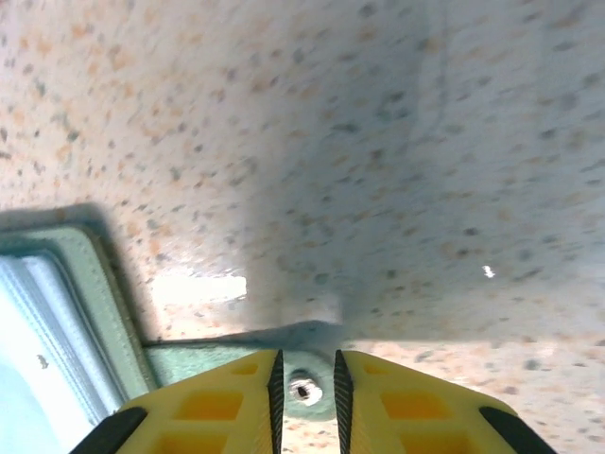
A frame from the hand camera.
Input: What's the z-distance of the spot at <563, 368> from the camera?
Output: Approximately 9.9 cm.
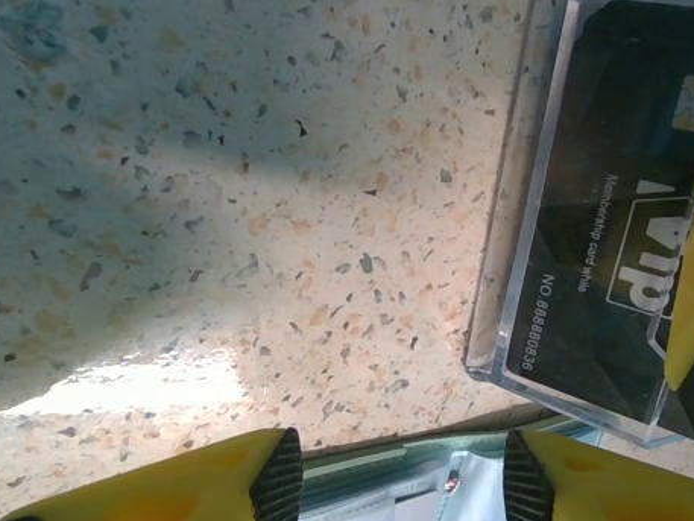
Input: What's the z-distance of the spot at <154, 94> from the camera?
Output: Approximately 9.2 cm.
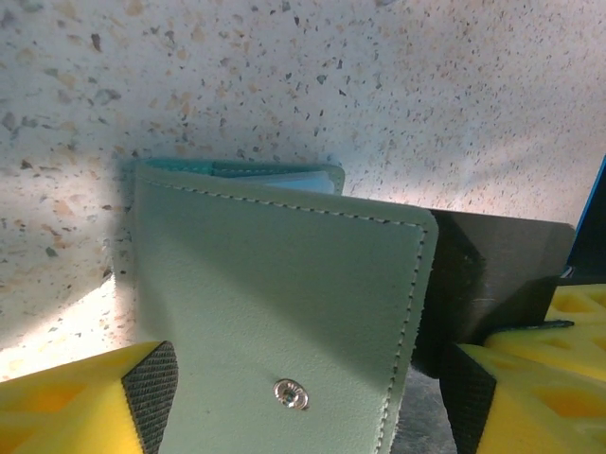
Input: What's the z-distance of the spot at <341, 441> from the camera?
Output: Approximately 9.1 cm.
